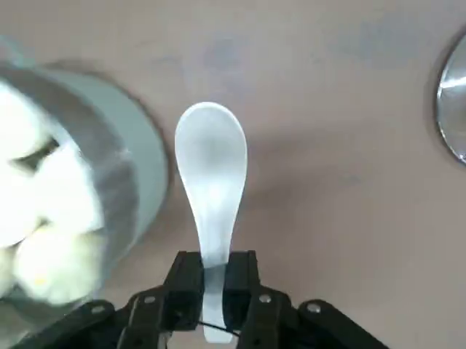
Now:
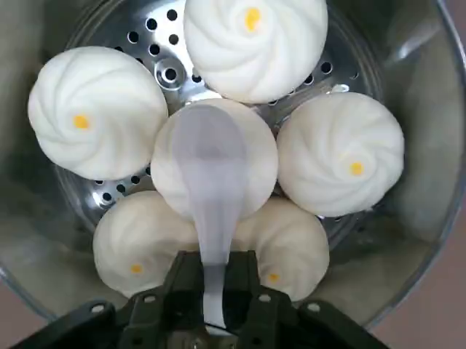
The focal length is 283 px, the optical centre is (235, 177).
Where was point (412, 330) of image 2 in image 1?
hidden
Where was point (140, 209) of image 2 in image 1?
out of view
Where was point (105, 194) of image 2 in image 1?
out of view
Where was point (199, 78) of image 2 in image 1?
out of view
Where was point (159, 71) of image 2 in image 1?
out of view
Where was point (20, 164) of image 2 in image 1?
out of view
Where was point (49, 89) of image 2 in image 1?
out of view
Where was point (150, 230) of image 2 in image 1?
out of view
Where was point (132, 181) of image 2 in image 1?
out of view
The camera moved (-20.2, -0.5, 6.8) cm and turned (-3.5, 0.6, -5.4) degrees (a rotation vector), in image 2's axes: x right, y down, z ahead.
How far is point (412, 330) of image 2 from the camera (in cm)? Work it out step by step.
Match in image 1: hidden, so can't triangulate
Depth by eye ≈ 36.8 cm
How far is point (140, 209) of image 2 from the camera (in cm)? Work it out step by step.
Match in image 1: out of view, so can't triangulate
Depth by eye ≈ 18.4 cm
